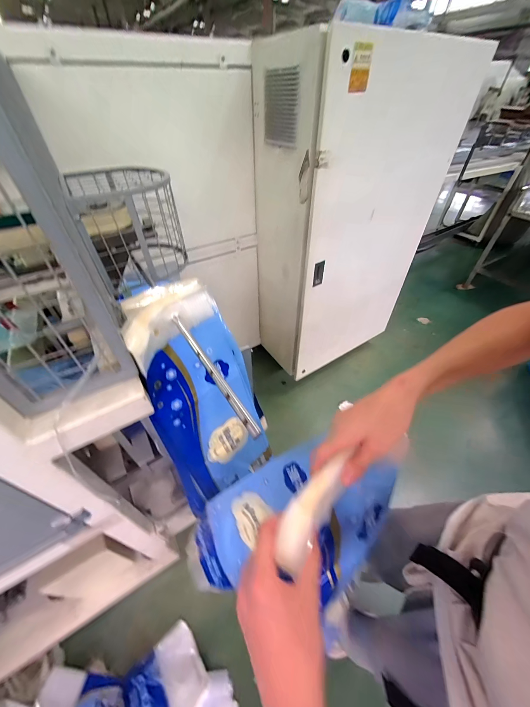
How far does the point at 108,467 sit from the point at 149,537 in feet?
0.954

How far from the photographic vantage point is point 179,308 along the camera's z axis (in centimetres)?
52.2

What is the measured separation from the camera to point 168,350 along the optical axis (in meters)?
0.551

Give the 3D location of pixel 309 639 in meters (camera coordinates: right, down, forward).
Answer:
(0.037, 0.234, 0.215)

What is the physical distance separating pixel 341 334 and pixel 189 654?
1.626 metres

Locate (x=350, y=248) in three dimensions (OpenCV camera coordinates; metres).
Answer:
(0.499, -0.617, 1.539)

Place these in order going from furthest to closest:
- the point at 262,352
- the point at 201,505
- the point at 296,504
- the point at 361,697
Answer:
the point at 262,352 > the point at 361,697 > the point at 201,505 > the point at 296,504

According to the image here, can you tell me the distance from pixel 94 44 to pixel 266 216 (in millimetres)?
793

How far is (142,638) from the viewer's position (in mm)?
1029

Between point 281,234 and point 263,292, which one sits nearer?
point 281,234

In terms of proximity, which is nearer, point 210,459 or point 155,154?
point 210,459

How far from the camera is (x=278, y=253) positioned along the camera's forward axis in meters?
1.388

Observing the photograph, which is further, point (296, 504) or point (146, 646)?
point (146, 646)

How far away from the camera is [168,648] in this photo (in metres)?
0.914

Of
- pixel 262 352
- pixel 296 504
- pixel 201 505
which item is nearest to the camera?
pixel 296 504

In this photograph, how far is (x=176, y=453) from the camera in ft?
2.214

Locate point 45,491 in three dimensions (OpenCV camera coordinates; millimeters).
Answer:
(-383, 240, 458)

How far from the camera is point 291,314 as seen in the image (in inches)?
70.00

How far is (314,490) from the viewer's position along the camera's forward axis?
29.1cm

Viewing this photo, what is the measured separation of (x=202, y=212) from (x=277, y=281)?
1.810 ft

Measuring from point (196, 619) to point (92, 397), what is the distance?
3.639 feet

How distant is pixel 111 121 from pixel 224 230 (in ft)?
1.900

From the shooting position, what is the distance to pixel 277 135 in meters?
0.983
